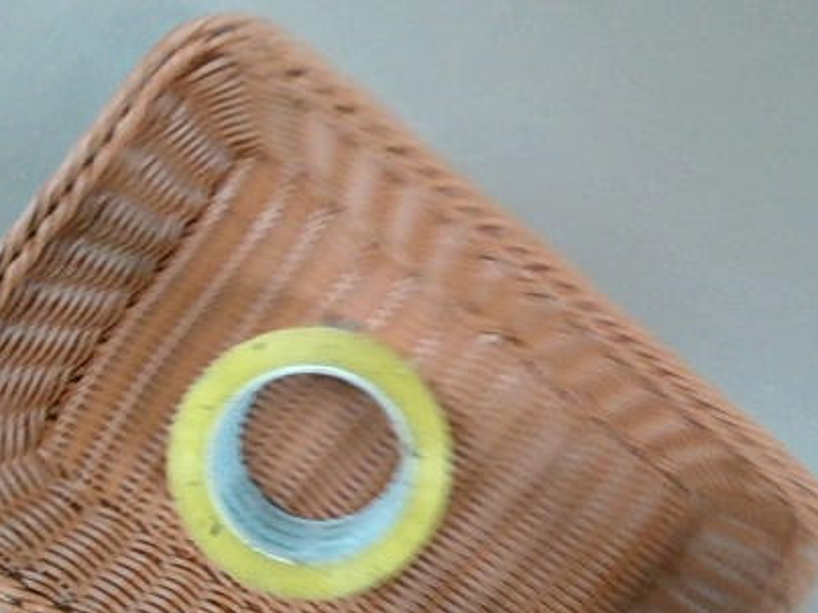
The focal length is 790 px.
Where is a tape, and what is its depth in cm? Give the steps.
Location: (279, 552)
Opposite edges: (167, 463), (450, 463)
Size in pixels = 450 − 167 = 283 px
Physical size ≈ 11.4 cm
Depth = focal length × physical size / size in pixels = 790 × 11.4 / 283 = 31.8 cm
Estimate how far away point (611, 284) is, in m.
0.380
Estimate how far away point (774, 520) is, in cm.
34.6
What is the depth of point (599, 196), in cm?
37.6
